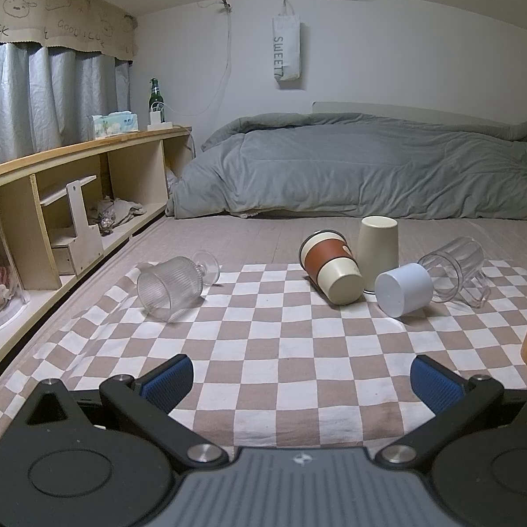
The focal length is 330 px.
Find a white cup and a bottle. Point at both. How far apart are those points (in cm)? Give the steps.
White cup: at (404, 289), depth ≈ 40.3 cm
Bottle: at (156, 97), depth ≈ 121.9 cm
Gap in the image plane ≈ 114.6 cm
Depth gap = 121.9 - 40.3 = 81.6 cm
Distance = sqrt(gap in the image plane^2 + depth gap^2) = sqrt(114.6^2 + 81.6^2) = 140.7 cm
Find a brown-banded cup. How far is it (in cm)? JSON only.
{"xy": [333, 267], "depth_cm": 45.6}
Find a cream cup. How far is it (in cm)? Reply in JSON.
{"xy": [377, 245], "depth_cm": 47.5}
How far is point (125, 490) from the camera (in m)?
0.04
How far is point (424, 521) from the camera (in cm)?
4.0
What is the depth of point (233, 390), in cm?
32.4
